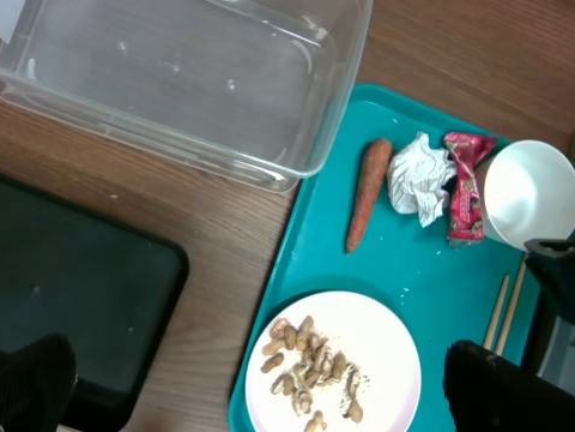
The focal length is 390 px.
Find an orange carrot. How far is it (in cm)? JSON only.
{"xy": [377, 154], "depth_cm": 41.0}
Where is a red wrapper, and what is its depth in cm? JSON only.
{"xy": [468, 145], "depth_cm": 42.1}
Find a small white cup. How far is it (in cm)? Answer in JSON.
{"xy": [527, 179], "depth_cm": 43.3}
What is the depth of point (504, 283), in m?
0.45
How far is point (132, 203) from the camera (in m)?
0.40
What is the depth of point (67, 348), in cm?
9.4
